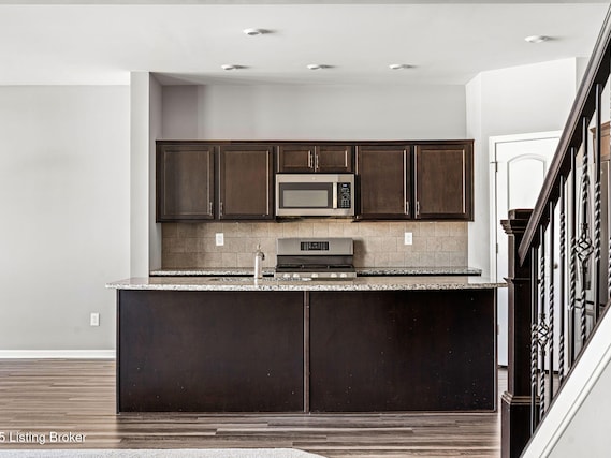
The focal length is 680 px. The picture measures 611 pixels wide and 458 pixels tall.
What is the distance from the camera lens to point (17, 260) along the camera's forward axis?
639 centimetres

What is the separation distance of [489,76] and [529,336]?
3999mm

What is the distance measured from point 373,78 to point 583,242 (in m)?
4.44

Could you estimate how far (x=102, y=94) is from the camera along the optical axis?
6401mm

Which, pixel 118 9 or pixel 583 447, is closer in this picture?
pixel 583 447

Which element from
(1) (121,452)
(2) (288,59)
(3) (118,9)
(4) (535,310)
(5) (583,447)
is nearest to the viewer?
(5) (583,447)

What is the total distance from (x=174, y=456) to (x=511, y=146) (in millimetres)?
3851

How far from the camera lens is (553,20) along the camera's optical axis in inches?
176

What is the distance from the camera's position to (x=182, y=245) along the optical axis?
6.45 meters

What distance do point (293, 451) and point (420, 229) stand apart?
3.36m

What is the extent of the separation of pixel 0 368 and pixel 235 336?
2710mm

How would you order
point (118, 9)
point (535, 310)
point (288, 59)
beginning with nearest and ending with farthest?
point (535, 310) → point (118, 9) → point (288, 59)

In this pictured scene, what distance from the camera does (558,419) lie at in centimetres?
186

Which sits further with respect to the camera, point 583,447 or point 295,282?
point 295,282

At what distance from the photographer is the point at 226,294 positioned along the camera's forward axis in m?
4.25

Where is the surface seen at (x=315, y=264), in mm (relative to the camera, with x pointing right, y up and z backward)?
(91, -334, -6410)

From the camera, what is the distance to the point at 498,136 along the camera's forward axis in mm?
5885

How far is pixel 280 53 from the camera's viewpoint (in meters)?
5.26

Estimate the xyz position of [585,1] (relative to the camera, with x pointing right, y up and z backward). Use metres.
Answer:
(1.70, 1.38, -4.12)

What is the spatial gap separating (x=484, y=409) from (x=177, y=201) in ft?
10.7

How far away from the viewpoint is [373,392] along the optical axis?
424 centimetres

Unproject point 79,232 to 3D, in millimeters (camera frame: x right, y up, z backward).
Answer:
(-2111, -30, -6387)
